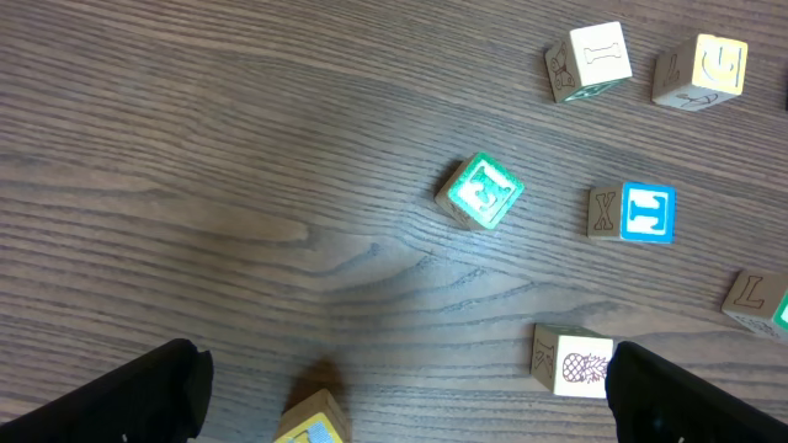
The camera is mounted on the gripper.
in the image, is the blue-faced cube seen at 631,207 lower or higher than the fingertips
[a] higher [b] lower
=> a
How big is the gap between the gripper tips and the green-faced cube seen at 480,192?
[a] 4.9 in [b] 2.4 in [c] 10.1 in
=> a
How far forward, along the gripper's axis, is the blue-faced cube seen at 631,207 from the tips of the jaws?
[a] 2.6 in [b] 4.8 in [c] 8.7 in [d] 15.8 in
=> b
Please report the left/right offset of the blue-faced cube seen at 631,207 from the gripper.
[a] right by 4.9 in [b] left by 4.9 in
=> a
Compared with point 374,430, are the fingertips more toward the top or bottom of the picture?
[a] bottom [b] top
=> b
